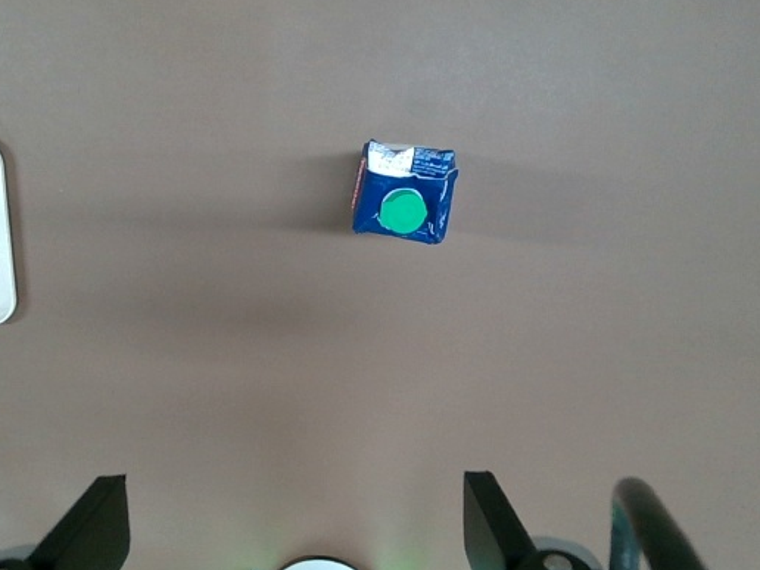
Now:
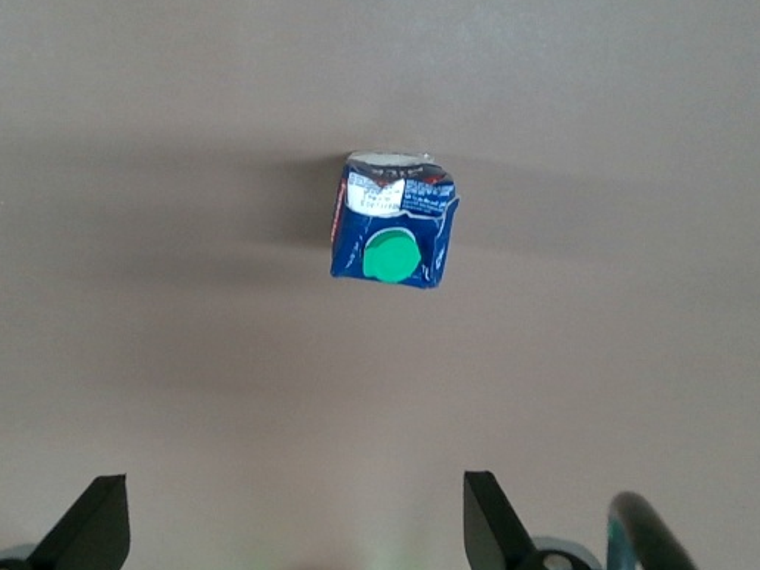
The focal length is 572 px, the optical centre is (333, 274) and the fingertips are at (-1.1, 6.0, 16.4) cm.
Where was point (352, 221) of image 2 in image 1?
[372, 181]
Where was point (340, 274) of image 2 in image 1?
[361, 229]
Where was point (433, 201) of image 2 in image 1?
[437, 164]
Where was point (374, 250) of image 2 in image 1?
[389, 204]
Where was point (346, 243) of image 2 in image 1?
[366, 201]
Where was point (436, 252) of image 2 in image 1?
[440, 213]
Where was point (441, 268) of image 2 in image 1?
[444, 228]
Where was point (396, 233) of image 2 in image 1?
[407, 192]
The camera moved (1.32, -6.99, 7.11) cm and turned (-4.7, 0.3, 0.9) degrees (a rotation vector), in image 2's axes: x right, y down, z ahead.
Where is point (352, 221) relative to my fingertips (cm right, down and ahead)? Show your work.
Match in image 1: (372, 181)
Lens distortion: small
Corrected for the turn = (372, 181) rotated by (4.7, -0.3, -0.9) degrees = (368, 132)
Parallax in y = 132 - 221 = -89 px
Pixels from centre = 132 - 274 = -142 px
Depth = (focal length × move down - pixels from centre × move ahead) / parallax = (572 × (-6.99) - (-142) × 7.11) / (-89) = (-3998.28 - (-1009.62)) / (-89) = -2988.66 / (-89) = 33.6 cm
Right of the camera = (x - centre x) × depth / focal length = (352 - 333) × 33.6 / 572 = 1.1 cm
Down from the camera = (y - centre y) × depth / focal length = (221 - 274) × 33.6 / 572 = -3.1 cm
Offset = (right, down, depth) - fingertips = (1.1, -3.1, 33.6) - (-1.1, 6.0, 16.4) = (2.2, -9.1, 17.2) cm
Would the fingertips close on that exact spot? no
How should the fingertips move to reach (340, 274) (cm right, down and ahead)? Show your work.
Match in image 1: (361, 229)
Lens distortion: small
Corrected for the turn = (361, 229) rotated by (4.7, -0.3, -0.9) degrees = (357, 181)
Parallax in y = 181 - 274 = -93 px
Pixels from centre = 181 - 274 = -93 px
Depth = (focal length × move down - pixels from centre × move ahead) / parallax = (572 × (-6.99) - (-93) × 7.11) / (-93) = (-3998.28 - (-661.23)) / (-93) = -3337.05 / (-93) = 35.9 cm
Right of the camera = (x - centre x) × depth / focal length = (340 - 333) × 35.9 / 572 = 0.4 cm
Down from the camera = (y - centre y) × depth / focal length = (274 - 274) × 35.9 / 572 = 0.0 cm
Offset = (right, down, depth) - fingertips = (0.4, 0.0, 35.9) - (-1.1, 6.0, 16.4) = (1.5, -6.0, 19.5) cm
Would the fingertips close on that exact spot? no
